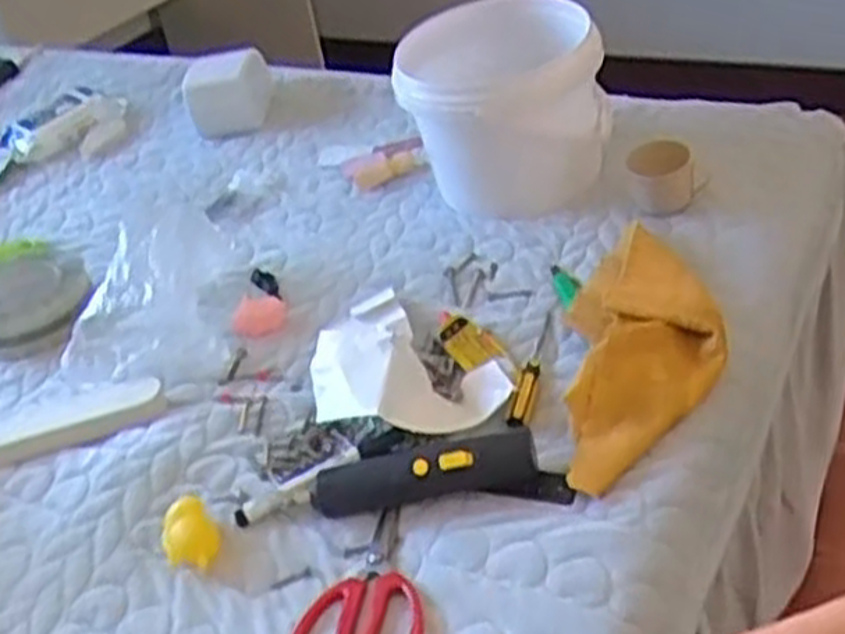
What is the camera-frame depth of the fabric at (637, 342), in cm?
82.1
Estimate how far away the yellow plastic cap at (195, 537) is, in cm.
74.1
